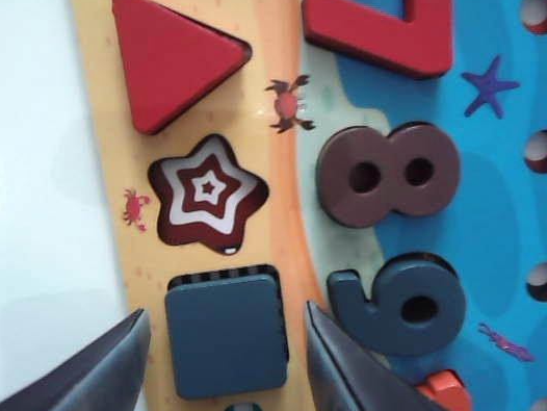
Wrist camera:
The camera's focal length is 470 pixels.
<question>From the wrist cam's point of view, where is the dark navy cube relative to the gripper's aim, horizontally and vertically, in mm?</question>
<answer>Just 1 mm to the right and 5 mm down.</answer>
